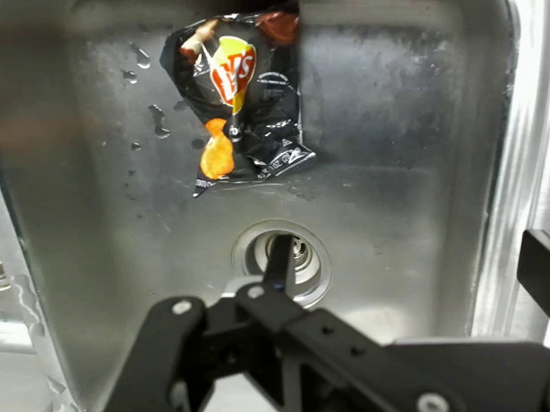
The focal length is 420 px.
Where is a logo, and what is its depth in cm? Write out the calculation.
Pixel: (234, 58)
Edges: (221, 98), (241, 39)
Span in pixels = sqrt((241 - 221)**2 + (98 - 39)**2) = 62 px
Actual span ~ 5.0 cm
Depth = focal length * actual span / span in pixels = 420 * 5.0 / 62 = 33.9 cm
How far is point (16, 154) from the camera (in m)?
0.327
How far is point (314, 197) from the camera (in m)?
0.425
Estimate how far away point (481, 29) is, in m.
0.275
